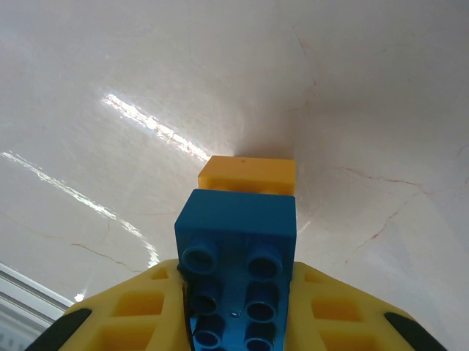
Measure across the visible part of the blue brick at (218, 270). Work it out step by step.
Actual span ≈ 3.1 cm
Opposite edges: (179, 270), (292, 270)
Span in pixels = 292 - 179 = 113 px
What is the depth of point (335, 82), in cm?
12.6
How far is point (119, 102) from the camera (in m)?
0.151
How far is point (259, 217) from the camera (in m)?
0.076
